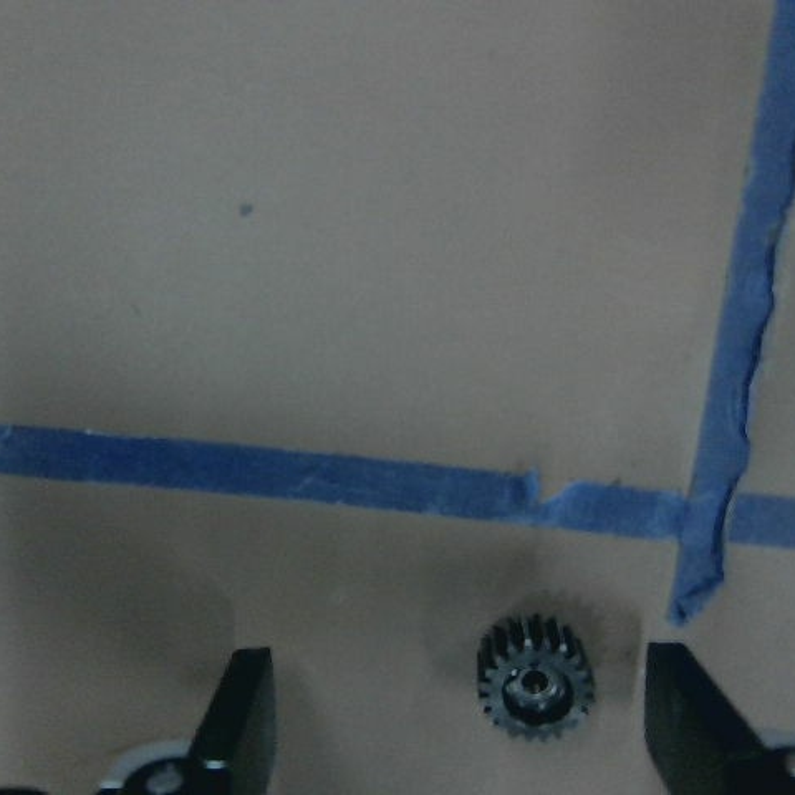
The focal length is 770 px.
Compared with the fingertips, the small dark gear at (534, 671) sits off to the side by 14 millimeters right.
